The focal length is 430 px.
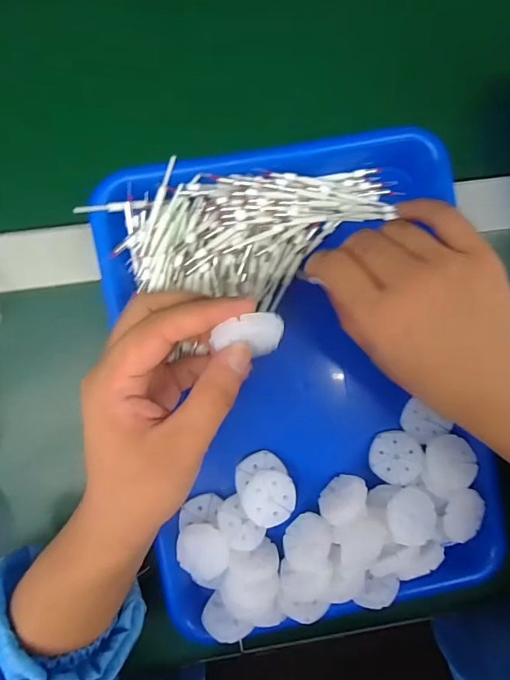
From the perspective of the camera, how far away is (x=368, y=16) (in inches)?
27.92

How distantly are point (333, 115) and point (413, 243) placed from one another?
66.6cm

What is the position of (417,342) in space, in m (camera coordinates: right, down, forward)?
(0.093, 0.001, 0.247)

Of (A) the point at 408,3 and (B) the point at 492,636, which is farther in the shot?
(A) the point at 408,3

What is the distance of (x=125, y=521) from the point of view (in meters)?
0.217

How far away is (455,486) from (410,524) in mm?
44

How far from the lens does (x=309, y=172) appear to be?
1.034 ft

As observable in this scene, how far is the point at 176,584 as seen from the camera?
304 mm

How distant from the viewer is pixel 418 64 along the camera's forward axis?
2.385ft

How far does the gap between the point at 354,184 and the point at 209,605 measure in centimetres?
32.3

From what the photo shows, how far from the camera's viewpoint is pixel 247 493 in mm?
302

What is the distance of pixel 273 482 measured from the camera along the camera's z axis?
1.006 feet

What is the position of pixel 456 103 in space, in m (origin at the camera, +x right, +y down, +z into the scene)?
(0.340, -0.398, 0.734)

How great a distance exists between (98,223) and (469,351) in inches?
9.58

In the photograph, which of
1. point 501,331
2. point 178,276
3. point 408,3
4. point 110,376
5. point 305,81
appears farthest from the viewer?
point 305,81

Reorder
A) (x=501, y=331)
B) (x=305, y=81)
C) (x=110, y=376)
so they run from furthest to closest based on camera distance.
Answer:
(x=305, y=81) → (x=501, y=331) → (x=110, y=376)

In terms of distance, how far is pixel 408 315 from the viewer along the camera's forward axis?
0.243 m

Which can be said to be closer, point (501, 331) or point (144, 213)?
point (501, 331)

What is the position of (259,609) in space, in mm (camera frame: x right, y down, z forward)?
(3, 182, 289)

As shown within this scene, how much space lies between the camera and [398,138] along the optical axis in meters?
0.300

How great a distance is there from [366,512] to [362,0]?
0.775 meters

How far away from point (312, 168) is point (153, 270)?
135mm

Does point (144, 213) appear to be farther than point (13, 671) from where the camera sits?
Yes
